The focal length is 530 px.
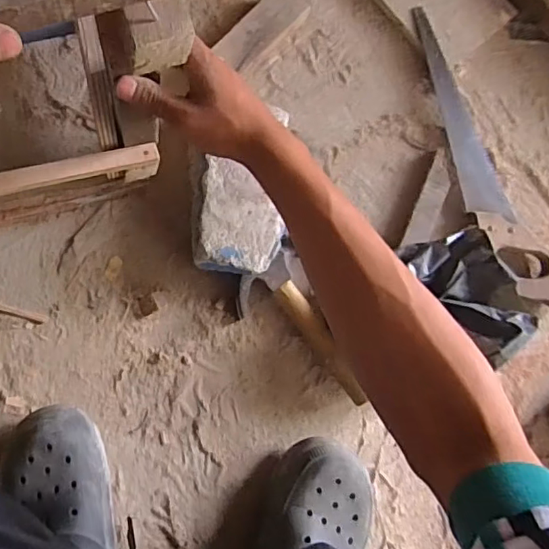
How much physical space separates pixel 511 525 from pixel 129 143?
1.500 ft

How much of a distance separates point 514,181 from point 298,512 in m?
0.511

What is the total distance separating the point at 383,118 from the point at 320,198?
1.311ft

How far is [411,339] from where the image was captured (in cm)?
37.1

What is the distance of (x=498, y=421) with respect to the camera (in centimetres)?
35.8

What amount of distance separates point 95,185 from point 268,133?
0.278m

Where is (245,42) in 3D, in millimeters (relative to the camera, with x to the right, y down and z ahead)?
(-41, -302, 676)

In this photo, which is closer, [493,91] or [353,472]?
[353,472]

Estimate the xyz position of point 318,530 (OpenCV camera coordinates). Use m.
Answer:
(0.040, 0.271, 0.588)

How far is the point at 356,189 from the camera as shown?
72.2 centimetres

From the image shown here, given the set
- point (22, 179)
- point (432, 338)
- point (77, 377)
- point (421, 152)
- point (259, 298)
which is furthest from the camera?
point (421, 152)

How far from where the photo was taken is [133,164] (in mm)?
554

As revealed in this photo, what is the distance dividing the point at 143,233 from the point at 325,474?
0.345 meters

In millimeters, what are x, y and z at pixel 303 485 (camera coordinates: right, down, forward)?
(25, 227, 596)

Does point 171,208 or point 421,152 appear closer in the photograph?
point 171,208

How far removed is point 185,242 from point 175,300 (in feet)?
0.241

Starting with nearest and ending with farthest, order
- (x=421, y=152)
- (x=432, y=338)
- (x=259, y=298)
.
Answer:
1. (x=432, y=338)
2. (x=259, y=298)
3. (x=421, y=152)

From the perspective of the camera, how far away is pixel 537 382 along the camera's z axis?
75.3 centimetres

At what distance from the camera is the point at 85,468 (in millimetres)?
533

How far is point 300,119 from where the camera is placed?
718 millimetres

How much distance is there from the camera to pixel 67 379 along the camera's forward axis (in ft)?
1.959

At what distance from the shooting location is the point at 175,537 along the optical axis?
1.993ft

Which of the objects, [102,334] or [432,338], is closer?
[432,338]
